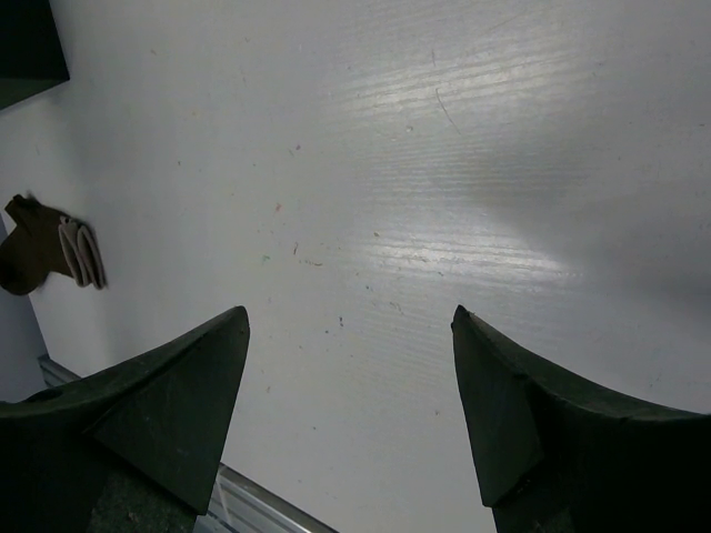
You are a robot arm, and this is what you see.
Tell me by how much point (320, 284) is farther from the camera than point (432, 213). (Unit: cm)
Around 6.0 cm

Tell me by how much point (222, 227) is farther from the camera than point (464, 249). (Unit: cm)
Around 10.8 cm

Tell me by how much point (7, 252) is farther from the camera than point (453, 171). (Unit: cm)
Around 40.2 cm

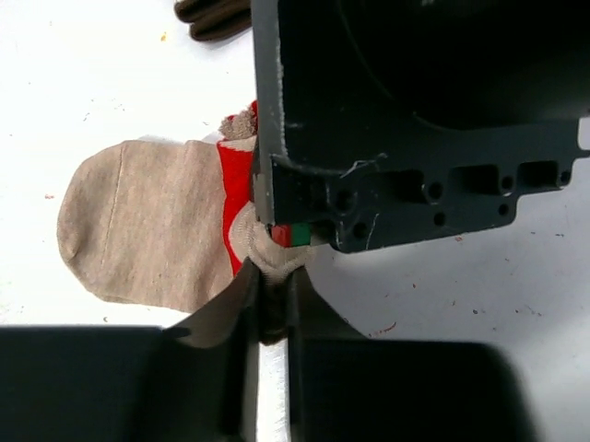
Tell me by how much point (21, 290) is farther from the camera than point (417, 163). (Unit: cm)
Around 13.4 cm

Tell me by how much point (425, 261) is farther from the camera than point (470, 220). (Unit: cm)
Around 8.0 cm

